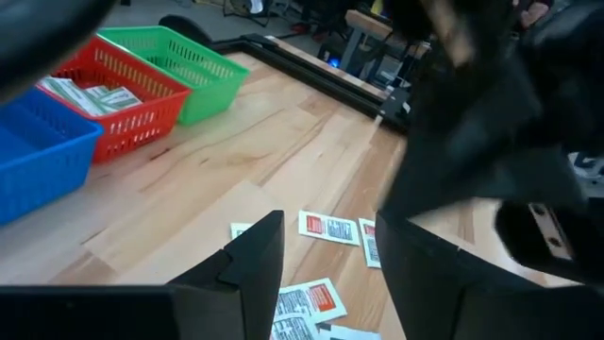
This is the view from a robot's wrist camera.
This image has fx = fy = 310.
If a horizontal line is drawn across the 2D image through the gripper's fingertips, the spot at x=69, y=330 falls below it.
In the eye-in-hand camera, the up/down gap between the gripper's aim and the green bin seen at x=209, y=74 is 1.6 inches up.
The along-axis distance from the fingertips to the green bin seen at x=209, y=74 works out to 13.6 inches.
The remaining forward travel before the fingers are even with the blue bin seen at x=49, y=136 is 5.6 inches.
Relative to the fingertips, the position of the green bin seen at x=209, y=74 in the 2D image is higher.
